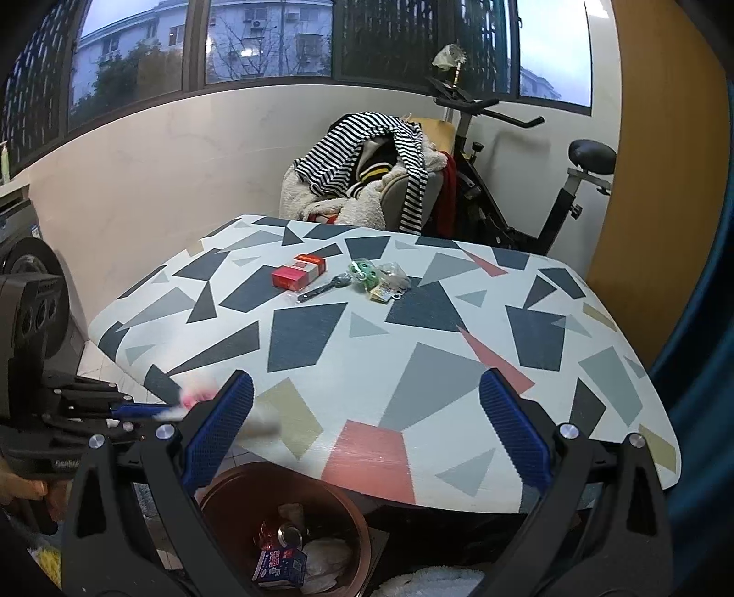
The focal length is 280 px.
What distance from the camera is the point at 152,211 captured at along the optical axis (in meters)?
0.936

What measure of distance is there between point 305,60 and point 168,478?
64.62 inches

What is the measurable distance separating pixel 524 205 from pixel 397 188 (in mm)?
794

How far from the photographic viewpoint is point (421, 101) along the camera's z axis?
1323 mm

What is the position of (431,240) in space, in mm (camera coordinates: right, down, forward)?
(155, -131, 667)

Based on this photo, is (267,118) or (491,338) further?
(267,118)

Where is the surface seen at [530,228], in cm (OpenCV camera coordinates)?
(80.0, -32.2, 120.2)

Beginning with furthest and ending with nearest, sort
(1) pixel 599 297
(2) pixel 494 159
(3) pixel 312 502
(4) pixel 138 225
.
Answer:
(2) pixel 494 159
(4) pixel 138 225
(1) pixel 599 297
(3) pixel 312 502

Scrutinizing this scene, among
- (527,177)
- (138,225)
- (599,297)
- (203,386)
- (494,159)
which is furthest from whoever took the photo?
(494,159)

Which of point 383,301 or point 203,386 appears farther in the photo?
point 383,301

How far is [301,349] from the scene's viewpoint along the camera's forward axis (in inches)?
13.69

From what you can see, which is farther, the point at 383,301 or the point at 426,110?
the point at 426,110

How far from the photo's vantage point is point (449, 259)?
57.8 cm

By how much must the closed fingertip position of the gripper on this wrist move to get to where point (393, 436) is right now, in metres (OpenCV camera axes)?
(0.024, 0.100, 0.117)

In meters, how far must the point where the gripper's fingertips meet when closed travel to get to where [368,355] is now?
0.215

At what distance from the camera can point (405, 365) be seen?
1.071 ft

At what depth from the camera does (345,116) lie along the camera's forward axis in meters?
1.039

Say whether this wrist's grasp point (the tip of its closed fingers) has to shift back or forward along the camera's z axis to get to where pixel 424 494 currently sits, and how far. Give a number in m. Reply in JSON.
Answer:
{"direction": "forward", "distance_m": 0.068}

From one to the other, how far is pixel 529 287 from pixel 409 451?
1.326ft

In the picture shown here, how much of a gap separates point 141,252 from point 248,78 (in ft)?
3.206

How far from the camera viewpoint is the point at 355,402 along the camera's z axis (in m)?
0.281

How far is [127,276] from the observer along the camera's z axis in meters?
0.983

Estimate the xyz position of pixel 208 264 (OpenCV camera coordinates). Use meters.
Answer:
(-0.345, -0.064, 0.541)

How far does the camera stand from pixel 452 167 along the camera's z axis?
955mm

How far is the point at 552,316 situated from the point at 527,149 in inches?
43.51

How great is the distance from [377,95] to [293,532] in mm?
1693

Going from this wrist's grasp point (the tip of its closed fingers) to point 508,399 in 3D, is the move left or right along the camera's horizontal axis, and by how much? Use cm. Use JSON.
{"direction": "right", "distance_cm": 4.9}
